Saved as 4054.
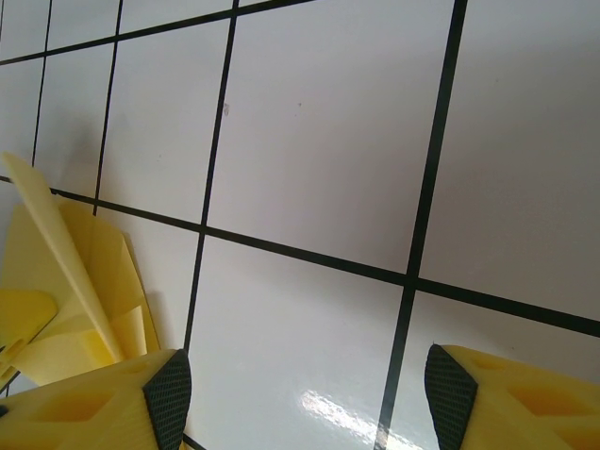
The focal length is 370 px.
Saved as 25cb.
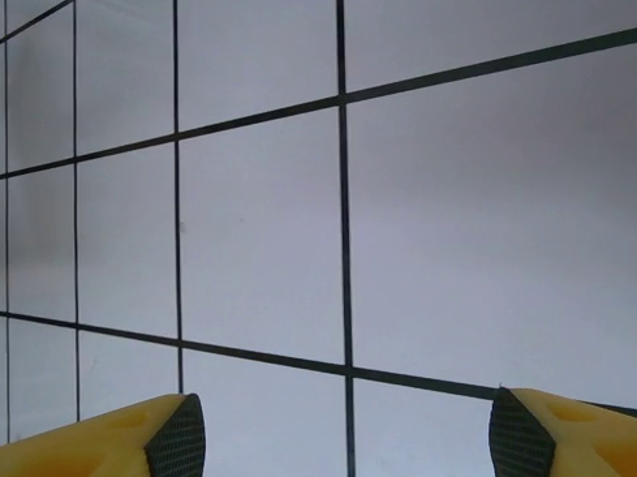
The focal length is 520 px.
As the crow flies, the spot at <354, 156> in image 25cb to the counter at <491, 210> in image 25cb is 0.05 m.
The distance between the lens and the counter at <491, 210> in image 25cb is 0.16 m.
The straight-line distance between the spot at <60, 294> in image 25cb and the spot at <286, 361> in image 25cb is 0.19 m.
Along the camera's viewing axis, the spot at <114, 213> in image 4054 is 0.22 m out.
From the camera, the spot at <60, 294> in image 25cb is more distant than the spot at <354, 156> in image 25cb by 0.14 m.
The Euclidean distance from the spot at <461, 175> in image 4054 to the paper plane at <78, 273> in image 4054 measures 0.18 m.
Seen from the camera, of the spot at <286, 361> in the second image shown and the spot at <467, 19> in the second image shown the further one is the spot at <286, 361> in the second image shown.
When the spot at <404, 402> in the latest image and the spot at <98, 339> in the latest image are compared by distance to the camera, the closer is the spot at <404, 402> in the latest image.
